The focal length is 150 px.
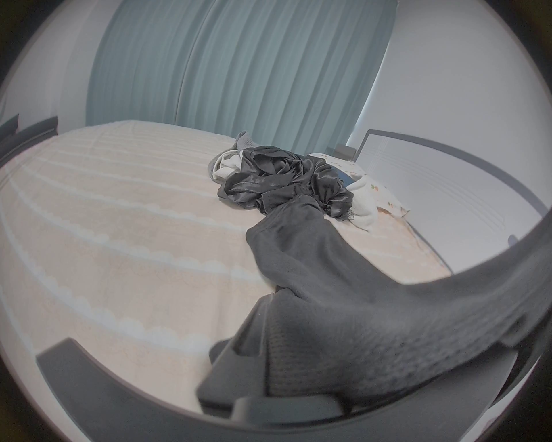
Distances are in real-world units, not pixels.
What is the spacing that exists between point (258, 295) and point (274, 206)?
164 mm

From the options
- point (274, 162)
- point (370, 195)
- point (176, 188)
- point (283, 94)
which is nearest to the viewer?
point (176, 188)

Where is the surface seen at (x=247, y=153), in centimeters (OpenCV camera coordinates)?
(-5.3, -12.8, 26.6)

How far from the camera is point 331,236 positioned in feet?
0.621

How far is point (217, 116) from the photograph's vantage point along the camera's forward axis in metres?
1.154

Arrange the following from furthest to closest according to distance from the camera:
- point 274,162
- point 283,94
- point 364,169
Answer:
point 283,94 > point 364,169 > point 274,162

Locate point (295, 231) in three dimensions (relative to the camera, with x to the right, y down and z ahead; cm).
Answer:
(2.6, 1.3, 19.0)

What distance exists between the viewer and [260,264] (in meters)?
0.158

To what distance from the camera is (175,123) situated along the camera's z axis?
1.131 meters

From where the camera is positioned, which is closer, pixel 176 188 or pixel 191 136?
pixel 176 188

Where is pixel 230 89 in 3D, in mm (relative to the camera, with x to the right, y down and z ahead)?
(-398, -1159, 1020)

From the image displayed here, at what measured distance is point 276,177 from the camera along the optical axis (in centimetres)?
28.4

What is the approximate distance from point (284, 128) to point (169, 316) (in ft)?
4.959

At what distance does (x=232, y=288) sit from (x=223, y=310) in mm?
24

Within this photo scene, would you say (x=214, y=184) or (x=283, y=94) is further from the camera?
(x=283, y=94)

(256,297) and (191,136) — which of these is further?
(191,136)

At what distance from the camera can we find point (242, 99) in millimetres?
1084

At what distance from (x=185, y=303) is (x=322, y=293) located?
0.125m

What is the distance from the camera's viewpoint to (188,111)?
108.6 cm

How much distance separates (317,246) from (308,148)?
1.487 m

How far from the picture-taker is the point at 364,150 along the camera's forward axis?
0.999 metres

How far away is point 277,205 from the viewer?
0.271 meters

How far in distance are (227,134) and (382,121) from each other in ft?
4.390
